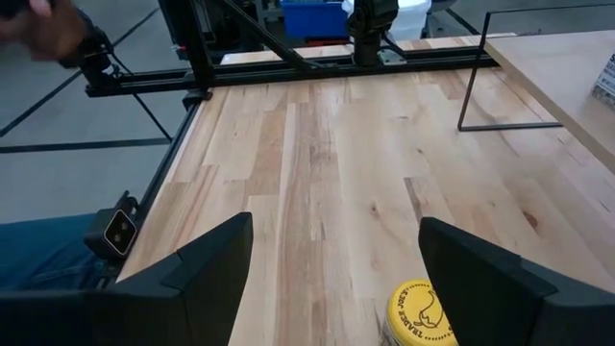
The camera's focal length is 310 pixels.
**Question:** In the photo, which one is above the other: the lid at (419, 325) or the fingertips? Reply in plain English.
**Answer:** The fingertips appear above the lid at (419, 325) in the photo.

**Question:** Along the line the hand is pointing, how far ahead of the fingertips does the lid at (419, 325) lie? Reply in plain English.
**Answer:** Measured along the approach axis, the fingertips are short of the lid at (419, 325) by 5.4 centimeters.

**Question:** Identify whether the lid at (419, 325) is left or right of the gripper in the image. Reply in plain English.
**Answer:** To line up with the lid at (419, 325), the gripper must shift right.

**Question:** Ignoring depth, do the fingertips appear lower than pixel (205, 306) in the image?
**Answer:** No.

